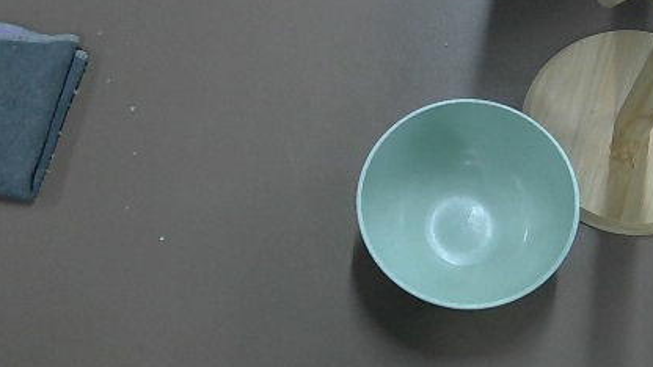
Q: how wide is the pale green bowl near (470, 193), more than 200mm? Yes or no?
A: no
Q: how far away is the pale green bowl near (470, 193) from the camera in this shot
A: 487mm
